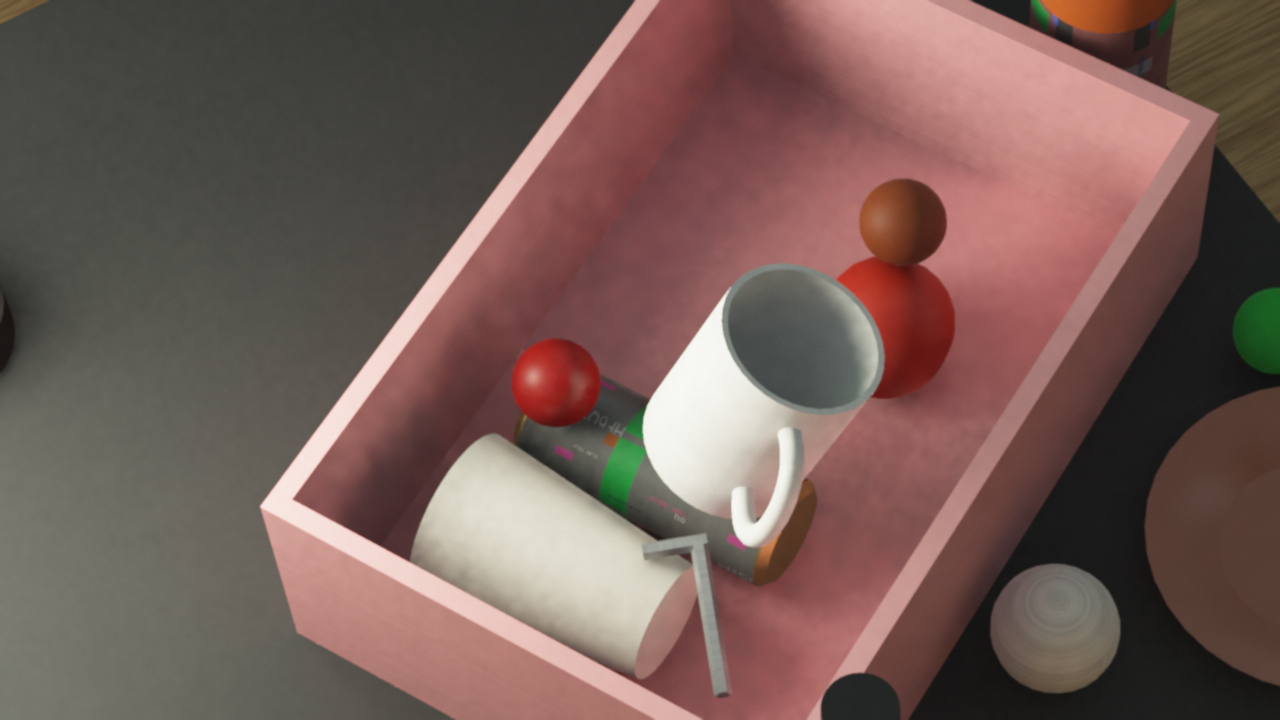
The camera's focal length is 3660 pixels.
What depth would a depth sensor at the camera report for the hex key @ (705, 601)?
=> That's 1.58 m.
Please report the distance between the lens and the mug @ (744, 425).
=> Close to 1.55 m.
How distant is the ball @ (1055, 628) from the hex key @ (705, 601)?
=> Approximately 0.15 m.
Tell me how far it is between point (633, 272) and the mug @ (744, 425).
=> ~0.22 m
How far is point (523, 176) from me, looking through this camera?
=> It's about 1.64 m away.
